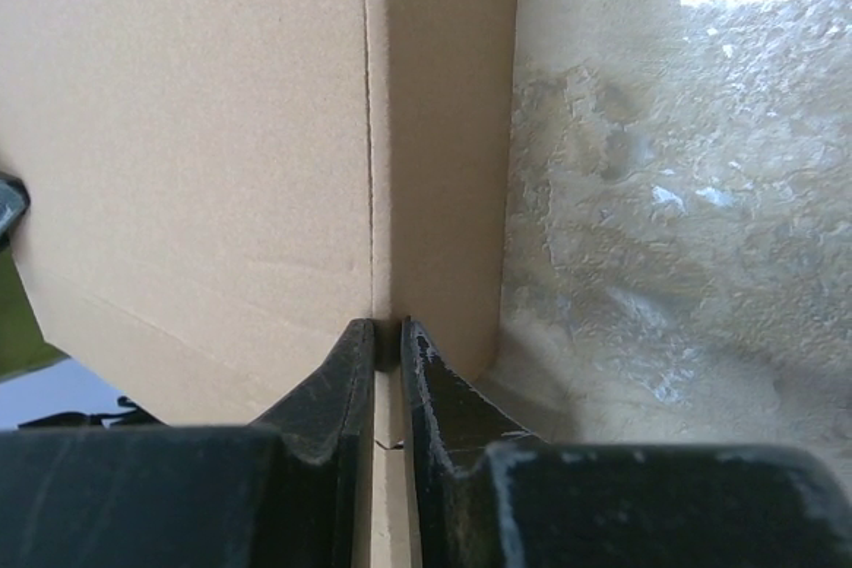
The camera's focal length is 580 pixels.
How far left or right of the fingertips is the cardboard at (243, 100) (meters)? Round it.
0.04m left.
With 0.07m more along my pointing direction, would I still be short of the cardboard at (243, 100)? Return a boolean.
False
